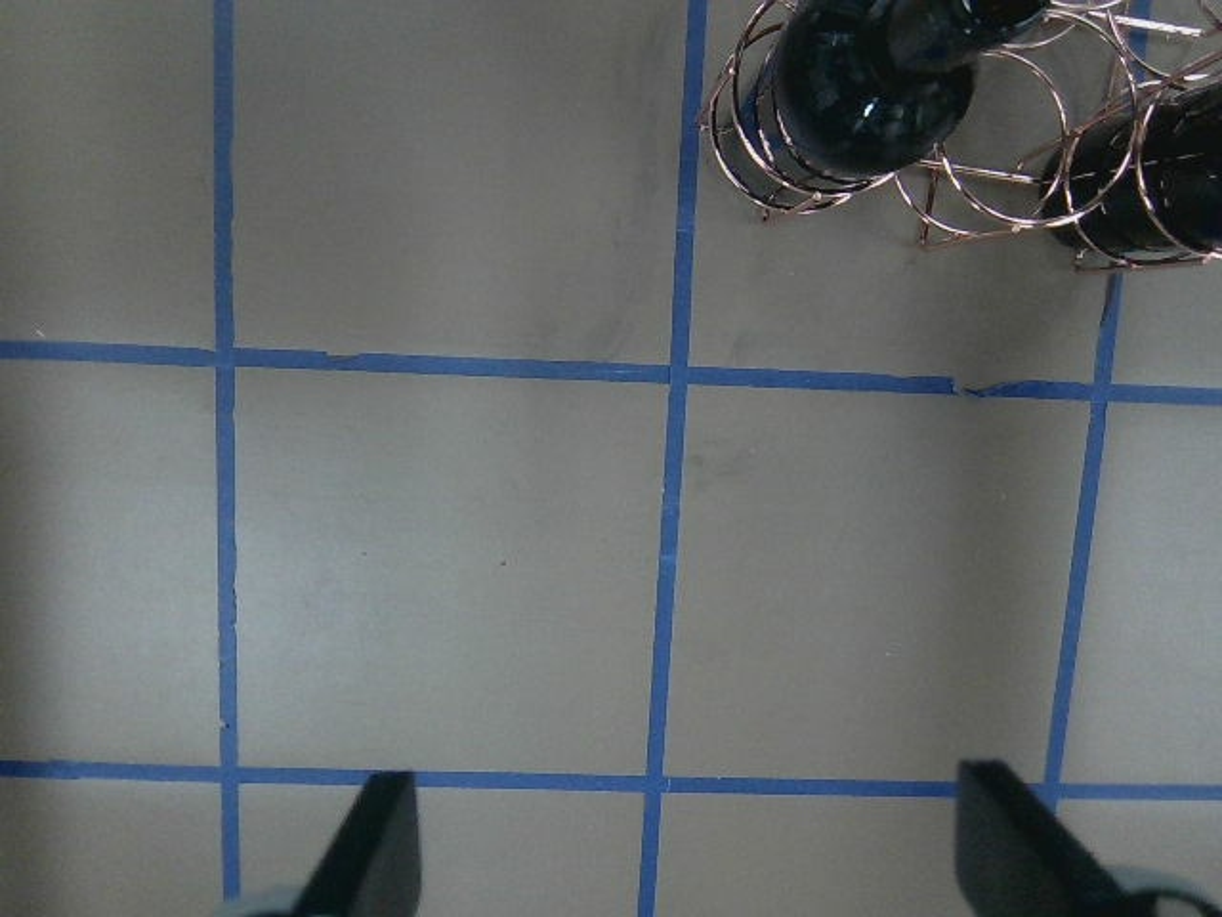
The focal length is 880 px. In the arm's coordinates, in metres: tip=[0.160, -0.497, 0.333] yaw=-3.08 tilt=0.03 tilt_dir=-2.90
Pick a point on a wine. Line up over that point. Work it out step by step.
Wine: at (867, 81)
Where the gripper would land: (621, 511)
Offset right in the picture ≈ 0.079 m
Offset up in the picture ≈ 0.171 m
Picture right, in the arm's axes = (cos(yaw), sin(yaw)) = (cos(-3.08), sin(-3.08)) = (-0.998, -0.062)
Picture up, in the arm's axes = (-sin(yaw), cos(yaw)) = (0.062, -0.998)
Move = offset right × picture right + offset up × picture up = 0.079 × (-0.998, -0.062) + 0.171 × (0.062, -0.998) = (-0.068, -0.176) m
New position = tip + move = (0.160, -0.497) + (-0.068, -0.176) = (0.092, -0.673) m
Distance to move = √((-0.068)² + (-0.176)²) = 0.189 m
Lined up to begin with (within 0.02 m)? 0.189 ≥ 0.02, so no
